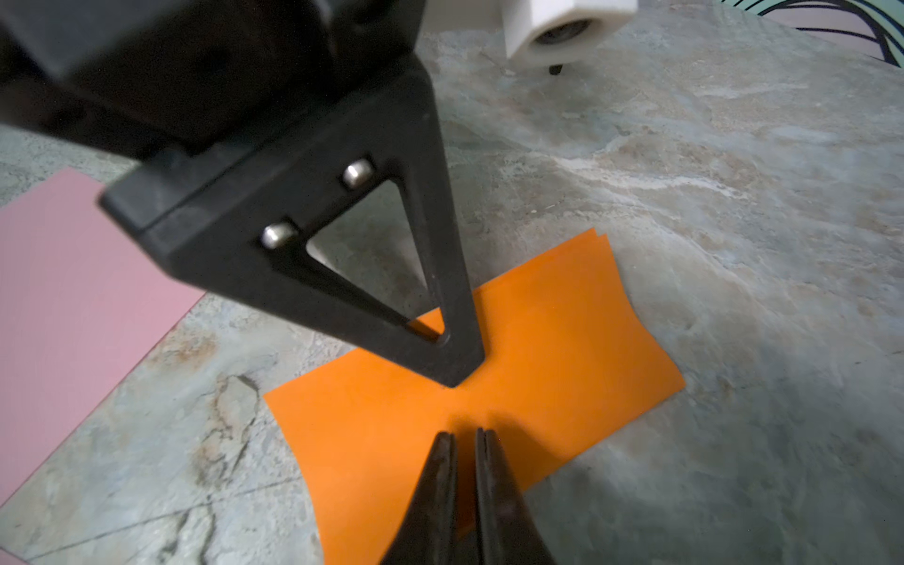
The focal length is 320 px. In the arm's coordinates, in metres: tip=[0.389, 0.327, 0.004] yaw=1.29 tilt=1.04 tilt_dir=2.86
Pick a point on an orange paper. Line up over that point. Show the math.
Orange paper: at (561, 332)
Where the gripper would land: (462, 459)
Offset right in the image ~ 0.034 m
Offset up in the image ~ 0.036 m
Image right, in the arm's axes = (cos(yaw), sin(yaw)) = (cos(1.29), sin(1.29)) = (0.277, 0.961)
Image up, in the arm's axes = (-sin(yaw), cos(yaw)) = (-0.961, 0.277)
Move = offset right * image right + offset up * image up = 0.034 * (0.277, 0.961) + 0.036 * (-0.961, 0.277) = (-0.025, 0.043) m
Target = tip + move = (0.389, 0.327) + (-0.025, 0.043) = (0.364, 0.370) m
Distance to move = sqrt((-0.025)**2 + 0.043**2) = 0.050 m
Lined up before moving (within 0.02 m)? 0.050 >= 0.02, so no
